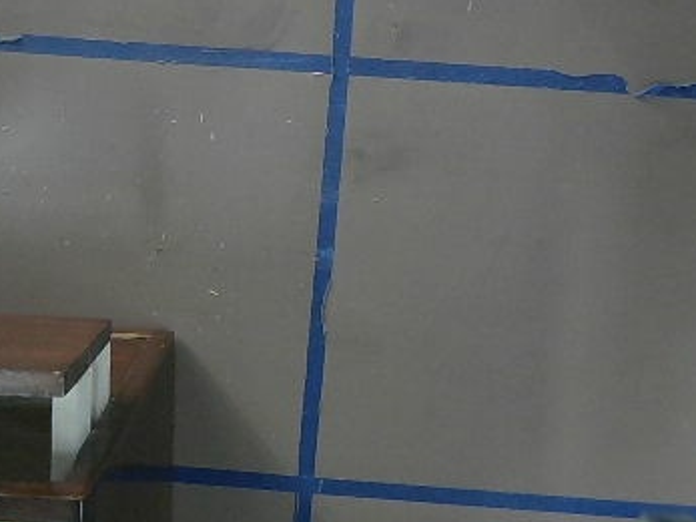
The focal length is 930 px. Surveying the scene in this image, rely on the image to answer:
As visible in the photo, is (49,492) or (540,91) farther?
(540,91)

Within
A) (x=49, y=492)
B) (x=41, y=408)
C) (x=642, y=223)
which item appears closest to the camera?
(x=49, y=492)

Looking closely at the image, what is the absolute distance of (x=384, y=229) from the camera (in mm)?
515

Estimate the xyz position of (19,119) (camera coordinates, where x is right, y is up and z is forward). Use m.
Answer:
(-0.180, 0.077, 0.495)

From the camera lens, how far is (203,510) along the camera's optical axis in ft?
1.779

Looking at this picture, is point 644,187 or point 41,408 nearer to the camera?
point 41,408

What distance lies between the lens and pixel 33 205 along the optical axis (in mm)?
504

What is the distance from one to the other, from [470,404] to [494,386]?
17mm

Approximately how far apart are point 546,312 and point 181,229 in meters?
0.207

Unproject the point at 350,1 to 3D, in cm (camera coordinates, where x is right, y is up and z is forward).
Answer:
(0.1, 13.8, 49.0)

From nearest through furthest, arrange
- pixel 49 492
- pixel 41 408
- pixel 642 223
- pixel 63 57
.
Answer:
pixel 49 492
pixel 41 408
pixel 63 57
pixel 642 223

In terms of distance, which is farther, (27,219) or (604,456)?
(604,456)

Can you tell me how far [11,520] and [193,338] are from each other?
215mm

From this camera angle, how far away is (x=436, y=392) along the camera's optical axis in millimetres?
534

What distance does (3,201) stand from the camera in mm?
503

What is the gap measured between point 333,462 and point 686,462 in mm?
199

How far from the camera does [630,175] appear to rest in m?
0.515

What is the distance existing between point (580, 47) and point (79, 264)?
297 millimetres

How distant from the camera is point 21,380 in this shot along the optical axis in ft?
1.144

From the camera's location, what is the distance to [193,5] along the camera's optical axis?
19.17 inches

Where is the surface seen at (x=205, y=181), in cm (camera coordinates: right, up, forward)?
(-7.8, 4.3, 50.6)

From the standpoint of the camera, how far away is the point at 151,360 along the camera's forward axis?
47.9cm

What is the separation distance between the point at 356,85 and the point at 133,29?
12.4 centimetres
